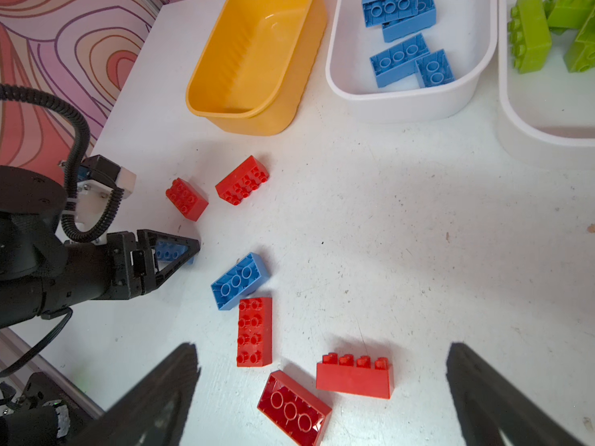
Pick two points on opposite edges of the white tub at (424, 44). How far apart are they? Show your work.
True size ≈ 16.6 cm
Endpoints: (329, 44), (496, 44)
Apparent size = 496 - 329 = 167 px
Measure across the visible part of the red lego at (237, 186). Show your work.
True size ≈ 6.5 cm
Endpoints: (223, 198), (262, 165)
Apparent size = sqrt((262 - 223)^2 + (198 - 165)^2) = 51 px
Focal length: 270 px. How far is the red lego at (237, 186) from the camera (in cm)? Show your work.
Depth = focal length * true size / apparent size = 270 * 6.5 / 51 = 34.4 cm
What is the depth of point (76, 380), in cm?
38.4
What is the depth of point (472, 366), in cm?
8.2
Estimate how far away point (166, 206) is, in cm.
42.6
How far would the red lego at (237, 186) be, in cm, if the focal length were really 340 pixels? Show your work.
Depth = focal length * true size / apparent size = 340 * 6.5 / 51 = 43.3 cm
